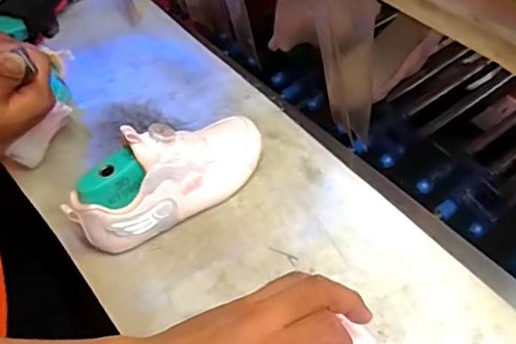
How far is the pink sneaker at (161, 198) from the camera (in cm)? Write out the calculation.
Edges: (68, 218), (253, 122)
Actual size across the line of sight ≈ 20.5 cm
Size in pixels = √((253 - 68)² + (218 - 122)²) = 208 px
Focal length ≈ 580 px
Depth = focal length · actual size / size in pixels = 580 · 20.5 / 208 = 57.2 cm
